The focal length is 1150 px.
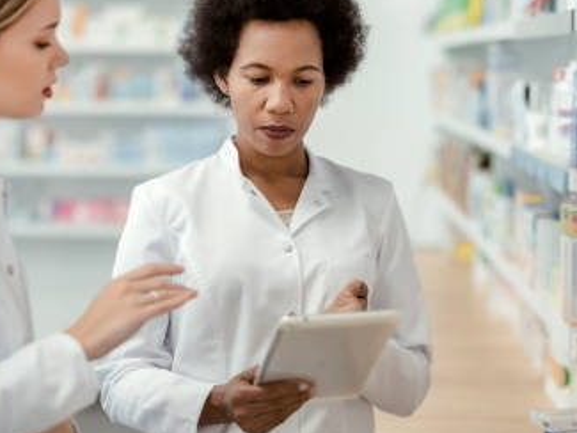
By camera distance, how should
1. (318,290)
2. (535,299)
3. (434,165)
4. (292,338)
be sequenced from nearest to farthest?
1. (292,338)
2. (318,290)
3. (535,299)
4. (434,165)

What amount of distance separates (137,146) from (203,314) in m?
5.01

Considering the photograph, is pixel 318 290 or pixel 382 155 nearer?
pixel 318 290

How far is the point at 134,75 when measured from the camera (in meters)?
7.00

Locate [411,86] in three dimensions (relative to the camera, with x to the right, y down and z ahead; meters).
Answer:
(0.81, -0.86, 7.56)

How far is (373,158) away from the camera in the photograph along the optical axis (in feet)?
24.9

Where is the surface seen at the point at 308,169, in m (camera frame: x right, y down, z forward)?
(0.04, -0.09, 2.23)

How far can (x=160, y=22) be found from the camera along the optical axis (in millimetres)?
6866

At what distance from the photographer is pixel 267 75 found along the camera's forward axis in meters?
2.08

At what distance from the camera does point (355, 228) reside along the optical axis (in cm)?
212

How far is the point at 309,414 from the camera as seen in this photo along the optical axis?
81.4 inches

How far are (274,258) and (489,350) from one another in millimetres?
2150

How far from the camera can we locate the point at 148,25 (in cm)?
684

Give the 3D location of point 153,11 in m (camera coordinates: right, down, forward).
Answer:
(-0.83, -1.26, 7.07)

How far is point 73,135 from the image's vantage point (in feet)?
23.5

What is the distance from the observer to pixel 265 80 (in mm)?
2087

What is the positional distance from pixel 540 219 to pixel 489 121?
1248 mm

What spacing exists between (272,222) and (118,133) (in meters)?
5.15

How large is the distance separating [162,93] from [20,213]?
115 centimetres

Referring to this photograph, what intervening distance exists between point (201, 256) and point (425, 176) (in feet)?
18.2

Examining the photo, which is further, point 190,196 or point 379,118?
point 379,118

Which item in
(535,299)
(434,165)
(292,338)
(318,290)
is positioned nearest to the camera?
(292,338)

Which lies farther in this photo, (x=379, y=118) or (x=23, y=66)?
(x=379, y=118)
